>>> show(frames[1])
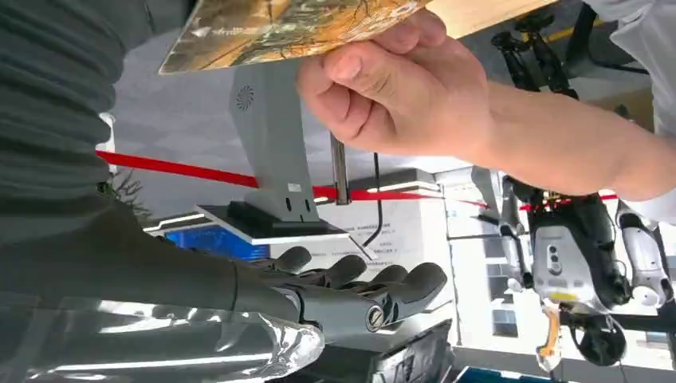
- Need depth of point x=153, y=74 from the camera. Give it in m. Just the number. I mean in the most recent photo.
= 2.08
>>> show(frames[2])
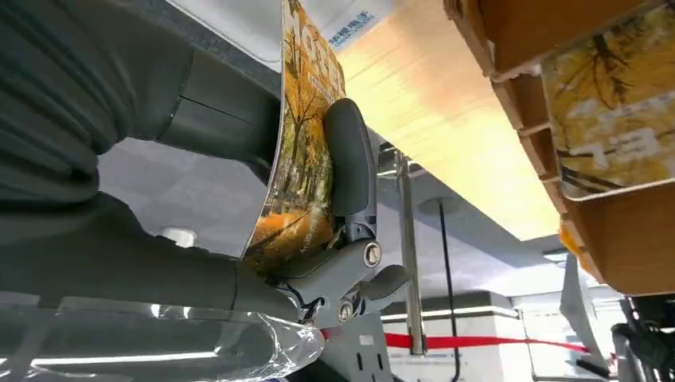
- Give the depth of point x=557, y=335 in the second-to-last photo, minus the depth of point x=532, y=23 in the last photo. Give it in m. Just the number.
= 1.47
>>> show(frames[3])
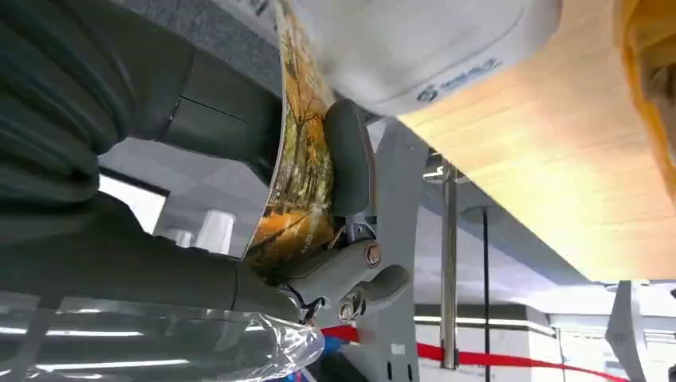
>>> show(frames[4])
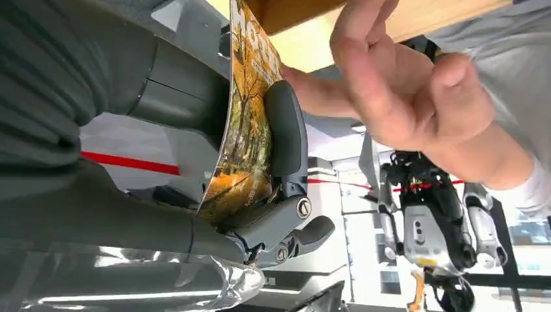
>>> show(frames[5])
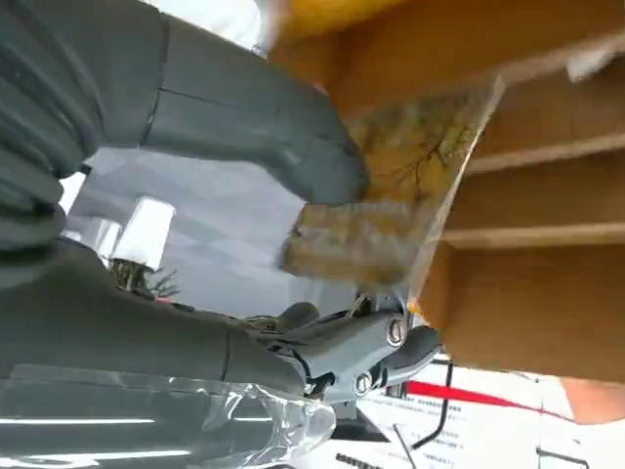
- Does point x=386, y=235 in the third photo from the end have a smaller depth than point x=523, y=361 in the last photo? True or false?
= False
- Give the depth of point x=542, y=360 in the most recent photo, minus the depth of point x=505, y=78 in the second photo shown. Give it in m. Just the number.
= 0.06
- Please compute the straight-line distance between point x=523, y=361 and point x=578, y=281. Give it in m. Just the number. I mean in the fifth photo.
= 0.05
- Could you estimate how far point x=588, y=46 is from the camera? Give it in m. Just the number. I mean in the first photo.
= 0.87
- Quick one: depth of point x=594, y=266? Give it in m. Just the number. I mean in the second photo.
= 0.18
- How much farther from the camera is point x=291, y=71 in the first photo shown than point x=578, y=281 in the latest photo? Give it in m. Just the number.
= 1.18
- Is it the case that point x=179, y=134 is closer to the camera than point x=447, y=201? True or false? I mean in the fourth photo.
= True
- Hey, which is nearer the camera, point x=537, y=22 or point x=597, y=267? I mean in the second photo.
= point x=537, y=22
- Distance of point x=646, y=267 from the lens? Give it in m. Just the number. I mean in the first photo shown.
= 1.33
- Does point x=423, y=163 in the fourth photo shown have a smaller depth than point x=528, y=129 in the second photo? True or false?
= False
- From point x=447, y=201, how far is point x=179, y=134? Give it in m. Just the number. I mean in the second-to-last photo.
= 1.51
